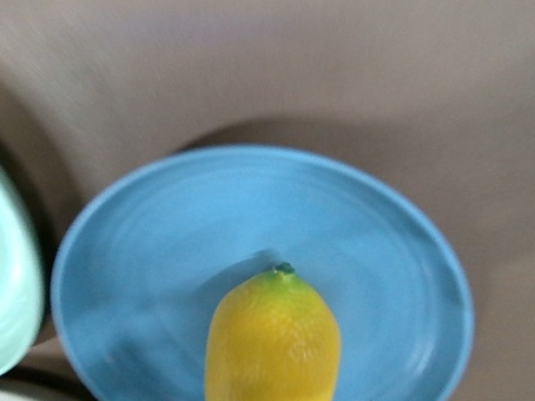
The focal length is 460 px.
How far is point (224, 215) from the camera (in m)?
0.219
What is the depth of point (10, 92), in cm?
21.3
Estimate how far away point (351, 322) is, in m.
0.238
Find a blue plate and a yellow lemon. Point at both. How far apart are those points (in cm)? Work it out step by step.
Blue plate: at (166, 255), depth: about 23.7 cm
Yellow lemon: at (271, 354), depth: about 18.8 cm
Offset in the image plane: about 6.5 cm
Depth offset = 23.7 - 18.8 = 4.9 cm
Distance = sqrt(offset in the image plane^2 + depth offset^2) = sqrt(6.5^2 + 4.9^2) = 8.1 cm
